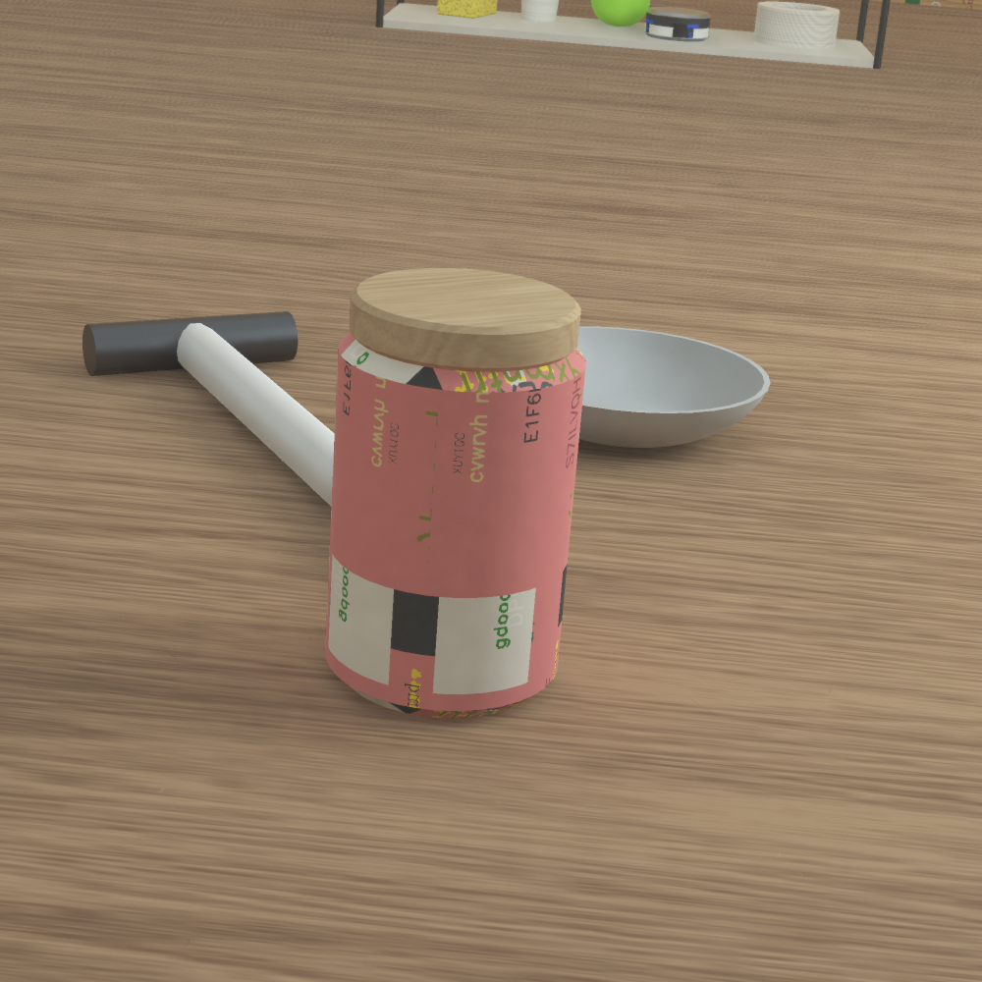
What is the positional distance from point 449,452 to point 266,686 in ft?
0.382

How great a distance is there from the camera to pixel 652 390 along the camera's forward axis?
96.0 cm

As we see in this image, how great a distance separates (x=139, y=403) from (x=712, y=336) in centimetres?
36.6

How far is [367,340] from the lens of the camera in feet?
1.921

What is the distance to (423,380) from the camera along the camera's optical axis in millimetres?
574

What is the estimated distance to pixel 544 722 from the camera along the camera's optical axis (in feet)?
2.043

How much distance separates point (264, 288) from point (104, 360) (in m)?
0.212

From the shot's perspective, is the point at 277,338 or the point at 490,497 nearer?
the point at 490,497

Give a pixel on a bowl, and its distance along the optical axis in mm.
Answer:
[662, 386], 961 mm

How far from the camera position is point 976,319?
1176 mm

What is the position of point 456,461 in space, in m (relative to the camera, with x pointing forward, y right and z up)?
(0.580, -0.011, 0.010)

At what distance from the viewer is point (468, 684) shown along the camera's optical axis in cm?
61.0

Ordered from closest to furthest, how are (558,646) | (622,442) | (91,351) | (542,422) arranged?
(542,422), (558,646), (622,442), (91,351)

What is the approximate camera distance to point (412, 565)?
0.595m

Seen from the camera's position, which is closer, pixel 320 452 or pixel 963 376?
pixel 320 452

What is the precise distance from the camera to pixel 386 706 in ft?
2.042

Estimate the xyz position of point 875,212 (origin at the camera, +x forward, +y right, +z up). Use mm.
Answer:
(1475, 313, 227)

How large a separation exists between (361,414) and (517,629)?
9.0 cm
